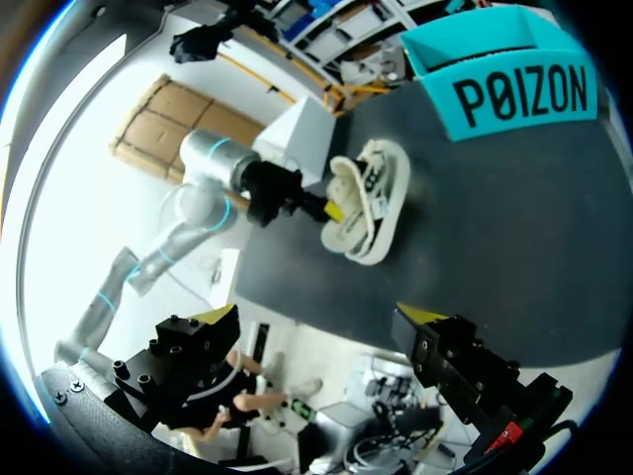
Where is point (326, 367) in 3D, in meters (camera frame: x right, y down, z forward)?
(0.057, 0.862, 1.179)

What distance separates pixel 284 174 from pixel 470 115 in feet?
1.14

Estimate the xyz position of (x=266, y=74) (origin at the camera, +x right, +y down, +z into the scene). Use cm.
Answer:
(-55.1, -171.5, 171.2)

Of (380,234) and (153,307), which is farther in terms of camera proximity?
(153,307)

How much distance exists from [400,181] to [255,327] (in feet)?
5.96

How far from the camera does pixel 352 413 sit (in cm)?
75.3

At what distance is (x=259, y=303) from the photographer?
2.066 ft

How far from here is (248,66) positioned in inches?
63.07

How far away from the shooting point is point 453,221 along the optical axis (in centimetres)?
28.4

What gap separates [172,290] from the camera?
126.4 cm

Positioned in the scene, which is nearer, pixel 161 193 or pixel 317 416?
pixel 317 416

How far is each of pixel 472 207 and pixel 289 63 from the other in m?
2.37

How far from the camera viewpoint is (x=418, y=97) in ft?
1.35

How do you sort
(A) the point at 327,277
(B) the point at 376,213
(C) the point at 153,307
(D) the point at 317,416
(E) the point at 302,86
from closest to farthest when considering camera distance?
(B) the point at 376,213 → (A) the point at 327,277 → (D) the point at 317,416 → (C) the point at 153,307 → (E) the point at 302,86

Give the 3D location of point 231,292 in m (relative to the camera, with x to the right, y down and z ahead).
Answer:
(-0.522, 0.344, 1.168)

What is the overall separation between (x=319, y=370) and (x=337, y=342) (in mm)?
264

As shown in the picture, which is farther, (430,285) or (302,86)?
(302,86)

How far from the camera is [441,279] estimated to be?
27.1cm

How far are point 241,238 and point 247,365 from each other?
1.02m

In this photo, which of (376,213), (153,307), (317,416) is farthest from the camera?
(153,307)

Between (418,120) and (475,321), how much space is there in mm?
429

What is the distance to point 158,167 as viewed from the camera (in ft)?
3.65

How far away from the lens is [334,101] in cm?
204.5
